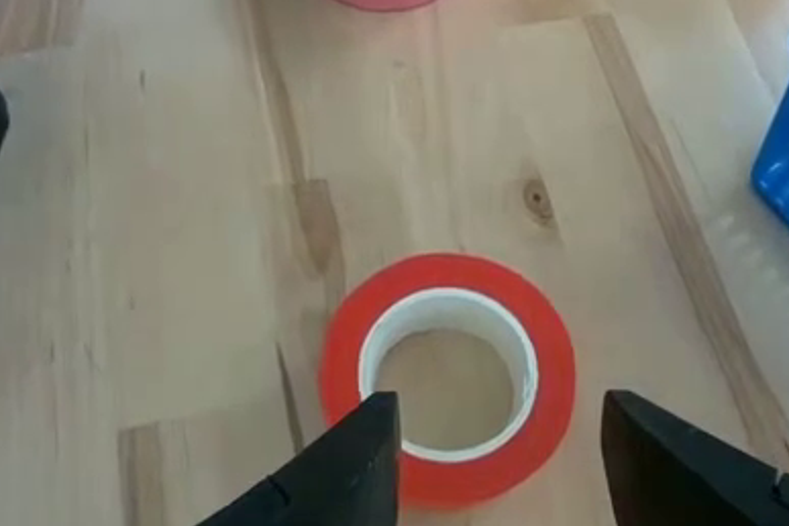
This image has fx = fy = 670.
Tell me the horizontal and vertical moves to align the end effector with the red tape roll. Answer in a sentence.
Translate 1.3 cm to the left and 0.4 cm up.
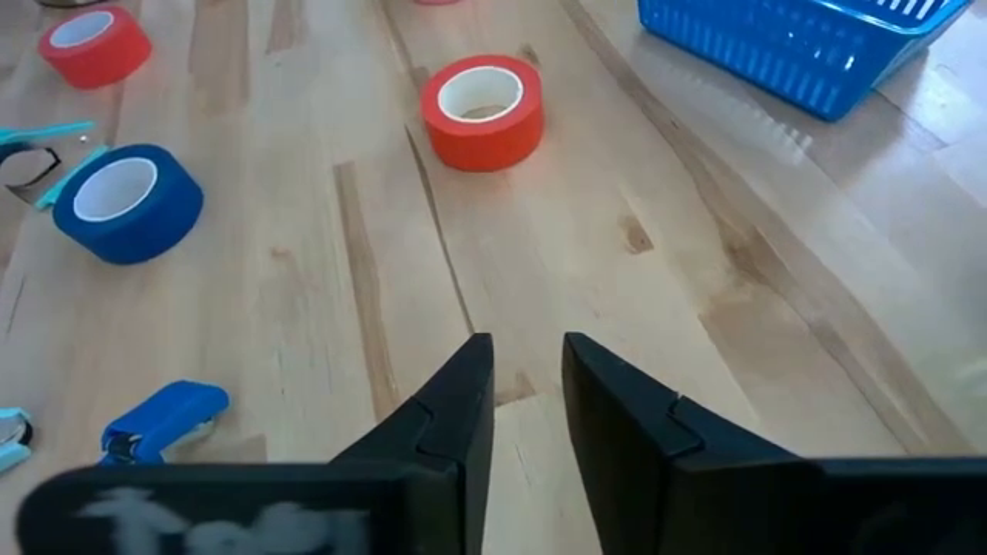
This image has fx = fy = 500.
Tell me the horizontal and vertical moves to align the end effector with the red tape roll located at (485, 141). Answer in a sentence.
Translate 1.3 cm to the left and 3.2 cm up.
